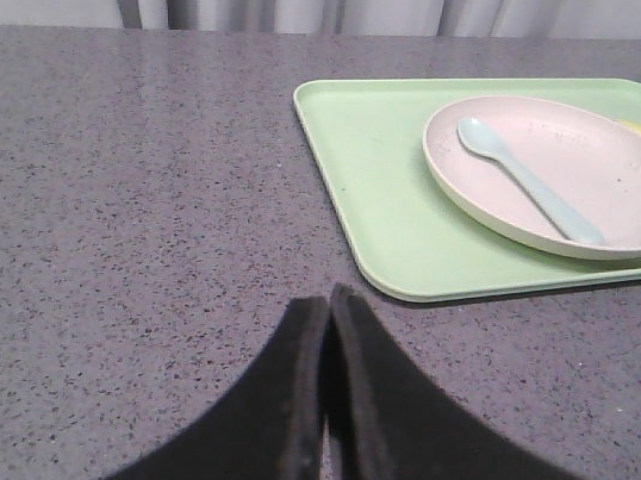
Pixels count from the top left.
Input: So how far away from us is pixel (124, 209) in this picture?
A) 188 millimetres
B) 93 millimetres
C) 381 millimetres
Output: C
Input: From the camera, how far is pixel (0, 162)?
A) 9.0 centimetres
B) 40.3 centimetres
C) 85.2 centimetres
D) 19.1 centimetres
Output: B
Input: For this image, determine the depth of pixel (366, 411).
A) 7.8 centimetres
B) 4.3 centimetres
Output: A
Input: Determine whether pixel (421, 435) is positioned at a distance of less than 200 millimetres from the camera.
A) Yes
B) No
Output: A
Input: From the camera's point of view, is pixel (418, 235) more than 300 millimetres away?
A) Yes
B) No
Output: A
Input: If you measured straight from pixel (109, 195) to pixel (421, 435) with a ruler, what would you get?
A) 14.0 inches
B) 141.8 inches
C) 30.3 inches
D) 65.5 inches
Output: A
